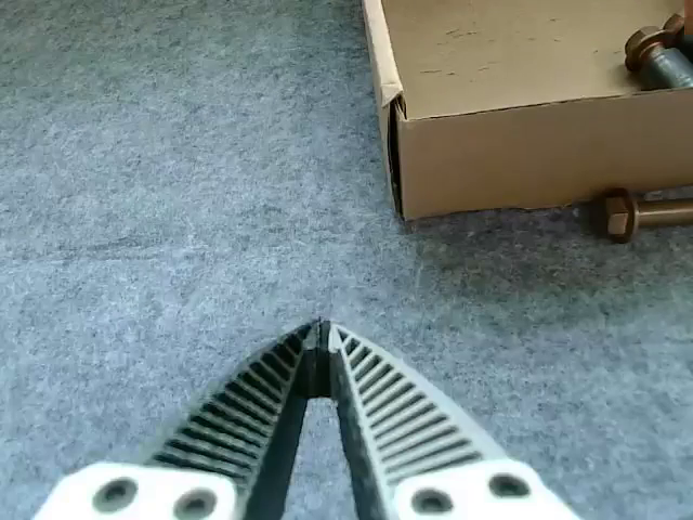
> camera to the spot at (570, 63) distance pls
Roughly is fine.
23 centimetres.
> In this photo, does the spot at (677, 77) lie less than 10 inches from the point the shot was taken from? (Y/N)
Y.
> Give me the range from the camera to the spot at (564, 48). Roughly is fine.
23 centimetres.
